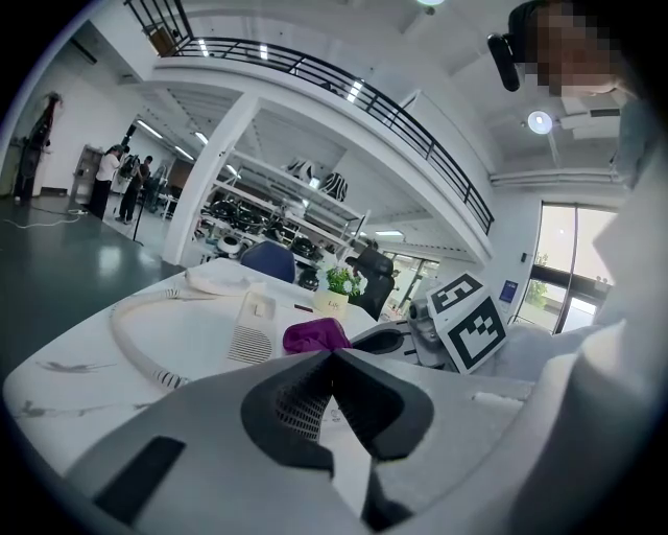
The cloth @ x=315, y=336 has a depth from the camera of 18.6 cm.
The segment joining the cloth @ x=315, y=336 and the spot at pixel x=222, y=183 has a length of 219.1 cm.
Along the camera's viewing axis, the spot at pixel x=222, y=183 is 154.8 cm out.
